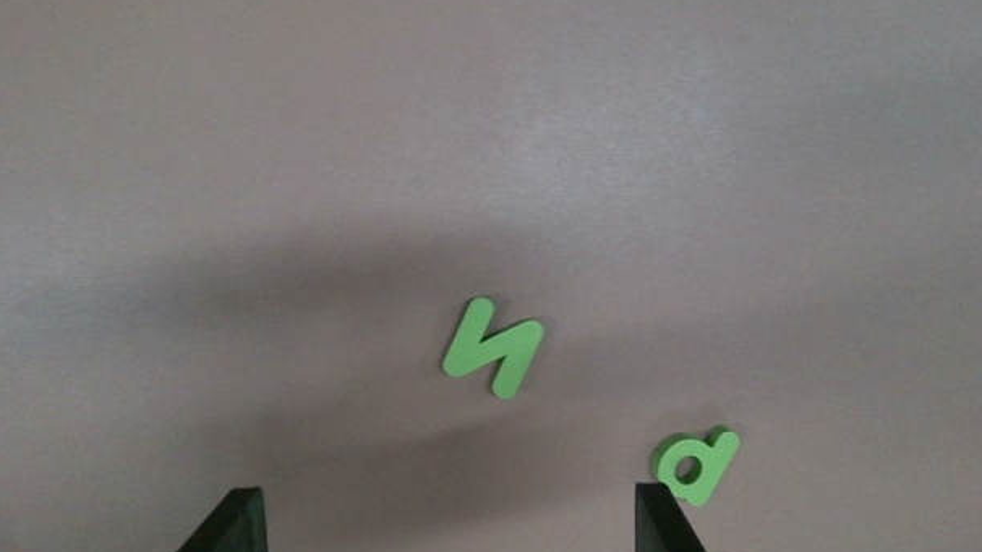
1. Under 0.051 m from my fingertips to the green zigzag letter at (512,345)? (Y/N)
N
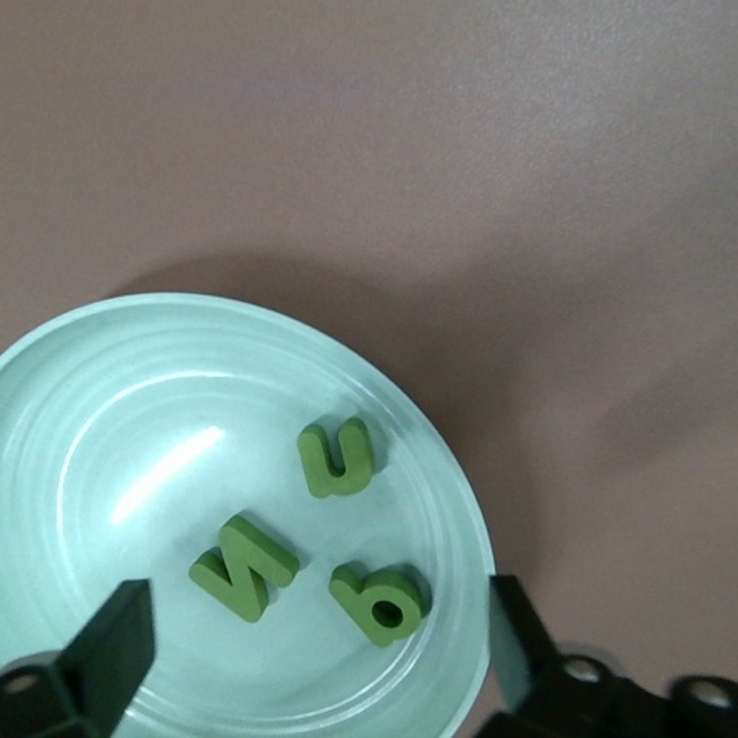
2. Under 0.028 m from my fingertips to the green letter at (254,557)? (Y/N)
N
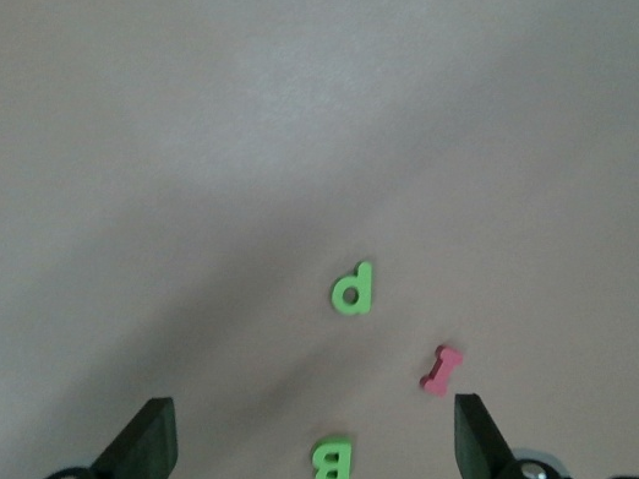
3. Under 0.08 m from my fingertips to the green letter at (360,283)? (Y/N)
N
